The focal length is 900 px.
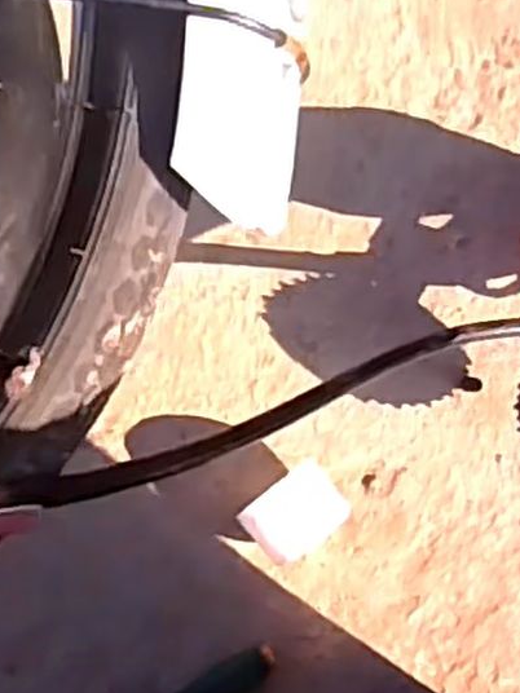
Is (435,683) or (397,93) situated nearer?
(435,683)

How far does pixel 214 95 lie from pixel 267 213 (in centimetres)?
4.1

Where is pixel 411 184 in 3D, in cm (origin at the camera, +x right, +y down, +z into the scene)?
(10.1, -10.5, 60.8)

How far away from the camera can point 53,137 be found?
0.997 ft

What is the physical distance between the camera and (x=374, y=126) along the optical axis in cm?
61.4

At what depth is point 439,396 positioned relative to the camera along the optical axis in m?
0.586

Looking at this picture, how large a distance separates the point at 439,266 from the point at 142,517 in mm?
252

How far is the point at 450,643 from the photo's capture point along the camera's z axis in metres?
0.561

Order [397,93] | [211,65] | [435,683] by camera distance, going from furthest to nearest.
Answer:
[397,93] > [435,683] > [211,65]

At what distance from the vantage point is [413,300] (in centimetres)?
59.6

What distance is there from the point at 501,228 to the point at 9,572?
38.5cm

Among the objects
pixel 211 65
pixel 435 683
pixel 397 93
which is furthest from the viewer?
pixel 397 93

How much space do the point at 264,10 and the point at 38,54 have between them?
2.80 inches

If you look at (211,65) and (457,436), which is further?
(457,436)

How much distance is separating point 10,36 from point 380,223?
334 millimetres

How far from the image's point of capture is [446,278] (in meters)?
0.601

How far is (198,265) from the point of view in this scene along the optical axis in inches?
23.93

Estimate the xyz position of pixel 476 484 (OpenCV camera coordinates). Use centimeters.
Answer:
(14.2, 9.0, 57.7)

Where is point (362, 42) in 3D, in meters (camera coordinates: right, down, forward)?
(0.069, -0.194, 0.621)

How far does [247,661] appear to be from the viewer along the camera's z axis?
552mm

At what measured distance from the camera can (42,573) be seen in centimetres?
57.8
